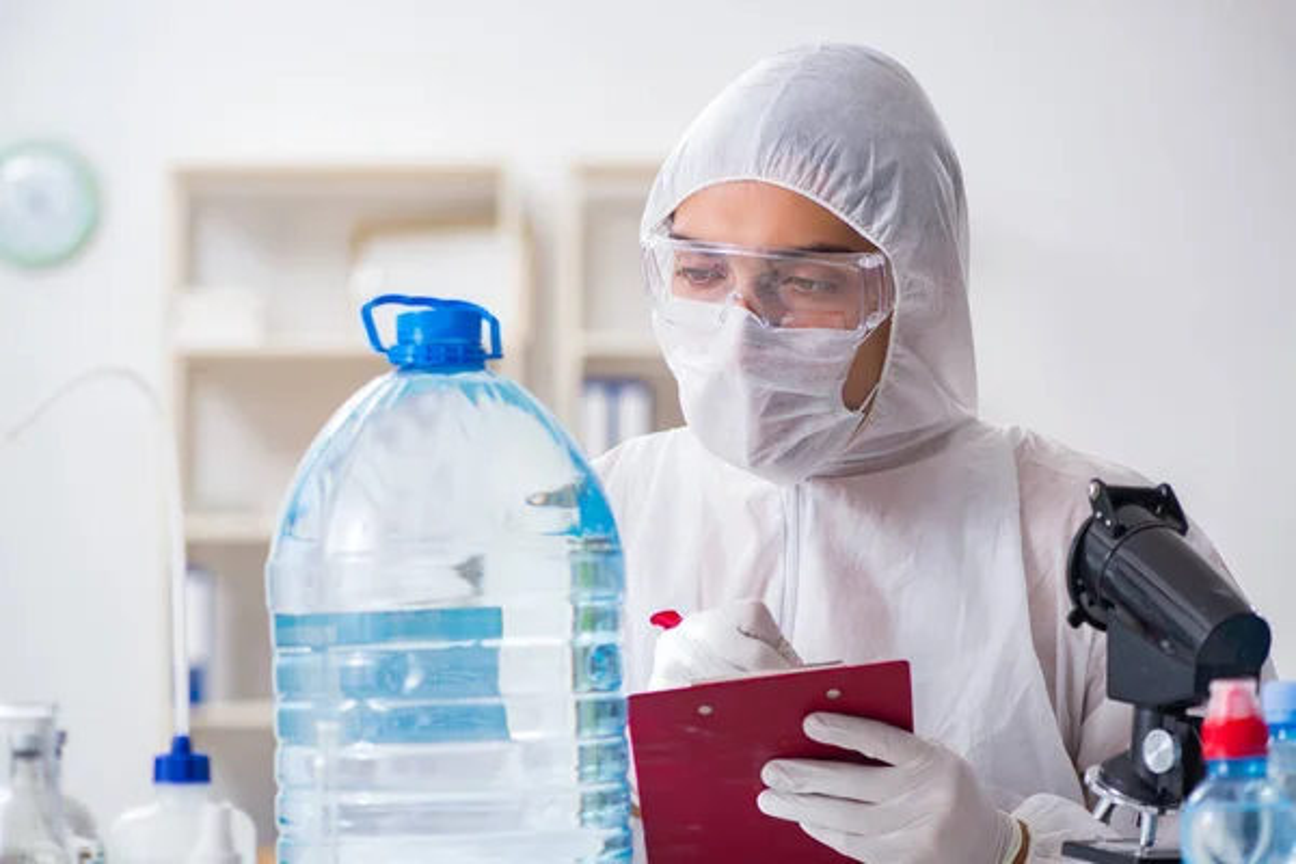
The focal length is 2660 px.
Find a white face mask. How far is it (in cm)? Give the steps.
Position in the image: (761, 389)
Edge pixels: (653, 322), (847, 443)
Apparent span = sqrt((847 - 653)**2 + (443 - 322)**2) = 229 px
True span ~ 14.0 cm
Depth = focal length * true span / apparent span = 2660 * 14.0 / 229 = 162.6 cm
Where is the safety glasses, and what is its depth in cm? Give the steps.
Position in the image: (767, 286)
Edge pixels: (646, 273), (893, 299)
Apparent span = sqrt((893 - 646)**2 + (299 - 273)**2) = 248 px
True span ~ 15.0 cm
Depth = focal length * true span / apparent span = 2660 * 15.0 / 248 = 160.9 cm
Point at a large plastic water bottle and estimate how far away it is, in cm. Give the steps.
Position in the image: (448, 621)
Edge pixels: (430, 301), (461, 858)
Apparent span = sqrt((461 - 430)**2 + (858 - 301)**2) = 558 px
True span ~ 29.3 cm
Depth = focal length * true span / apparent span = 2660 * 29.3 / 558 = 139.7 cm
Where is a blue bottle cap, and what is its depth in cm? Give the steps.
Position in the image: (435, 333)
Edge pixels: (363, 320), (500, 346)
Apparent span = sqrt((500 - 363)**2 + (346 - 320)**2) = 139 px
True span ~ 6.4 cm
Depth = focal length * true span / apparent span = 2660 * 6.4 / 139 = 122.5 cm
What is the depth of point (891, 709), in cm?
135.0
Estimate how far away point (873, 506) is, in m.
1.661
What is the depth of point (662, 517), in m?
1.692
